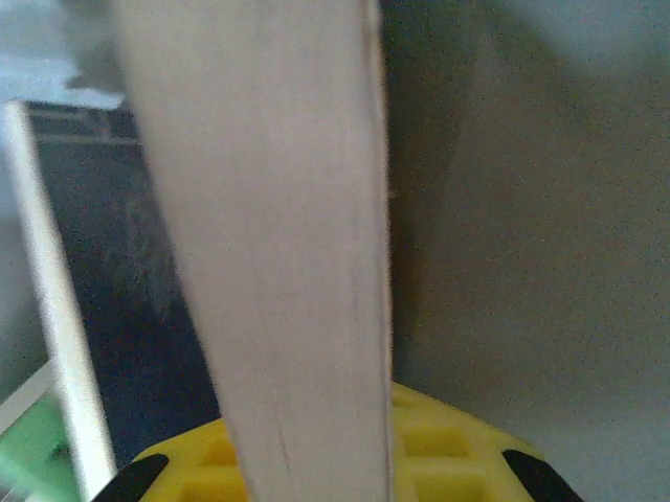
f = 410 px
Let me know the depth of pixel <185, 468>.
About 2.4 inches

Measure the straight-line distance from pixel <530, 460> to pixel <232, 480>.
About 1.7 inches

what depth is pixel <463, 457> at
About 2.4 inches

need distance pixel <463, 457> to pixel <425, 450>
About 0.3 inches

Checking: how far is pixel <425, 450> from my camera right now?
About 2.7 inches

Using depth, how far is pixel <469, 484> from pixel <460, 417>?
About 0.7 inches

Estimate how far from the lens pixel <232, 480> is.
About 2.3 inches

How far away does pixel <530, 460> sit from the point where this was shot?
About 2.3 inches

